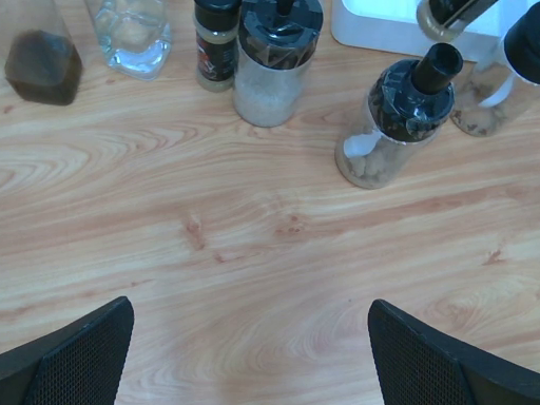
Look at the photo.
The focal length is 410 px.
The white tray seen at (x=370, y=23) right of the gripper? (Y/N) Answer: Y
7 inches forward along the gripper axis — would that still leave it short of the white tray? (Y/N) Answer: Y
How much does the wrist need to advance for the fingertips to be even with the small black-capped jar seen at (x=216, y=14)? Tell me briefly. Answer: The small black-capped jar seen at (x=216, y=14): 10 inches.
Can you confirm the small black-capped jar seen at (x=216, y=14) lies to the right of the end effector? (Y/N) Answer: N
Is the plastic-wrapped black cap seen at (x=280, y=40) inside 20 inches of the manipulator's finger tips? (Y/N) Answer: Y
